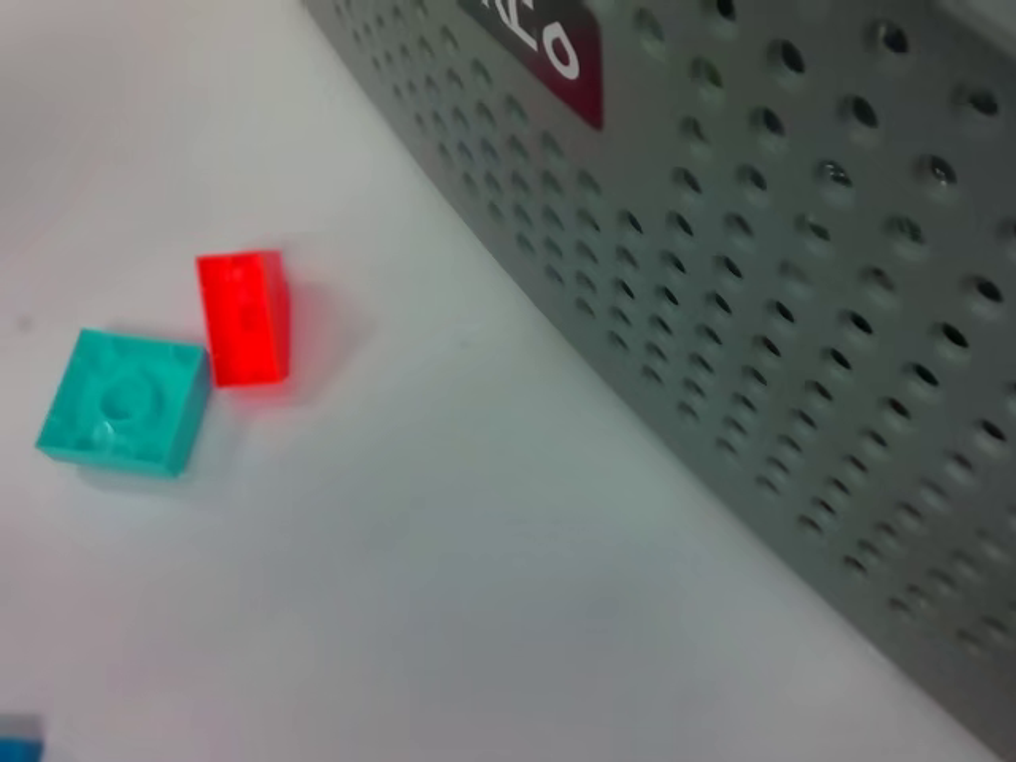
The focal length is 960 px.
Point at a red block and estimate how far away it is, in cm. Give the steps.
Location: (245, 319)
Opposite edges: (239, 252), (257, 386)
Size in the image = sqrt((257 - 239)^2 + (386 - 252)^2) = 135 px
True size ≈ 3.2 cm
Depth = focal length * true size / size in the image = 960 * 3.2 / 135 = 22.8 cm
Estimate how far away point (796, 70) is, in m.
0.100
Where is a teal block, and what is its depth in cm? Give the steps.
Location: (124, 404)
Opposite edges: (58, 388), (201, 416)
Size in the image = sqrt((201 - 58)^2 + (416 - 388)^2) = 146 px
True size ≈ 3.3 cm
Depth = focal length * true size / size in the image = 960 * 3.3 / 146 = 21.7 cm
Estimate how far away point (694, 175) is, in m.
0.129
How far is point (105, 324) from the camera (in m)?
0.249
